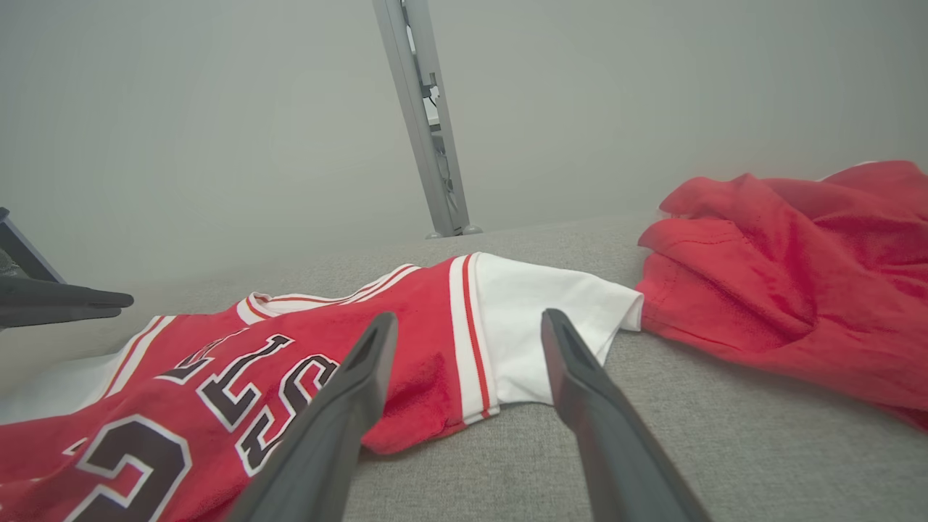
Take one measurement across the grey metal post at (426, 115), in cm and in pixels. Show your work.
Physical span ≈ 7.1 cm
Edges: (405, 121), (448, 111)
Span in the image = √((448 - 405)² + (121 - 111)²) = 44 px
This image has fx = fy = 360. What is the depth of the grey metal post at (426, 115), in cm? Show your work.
Depth = focal length × physical span / span in the image = 360 × 7.1 / 44 = 58.1 cm
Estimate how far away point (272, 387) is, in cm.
18.7
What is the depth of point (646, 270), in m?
0.215
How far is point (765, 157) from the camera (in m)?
0.513
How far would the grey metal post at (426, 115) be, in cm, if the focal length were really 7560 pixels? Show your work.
Depth = focal length × physical span / span in the image = 7560 × 7.1 / 44 = 1219.9 cm
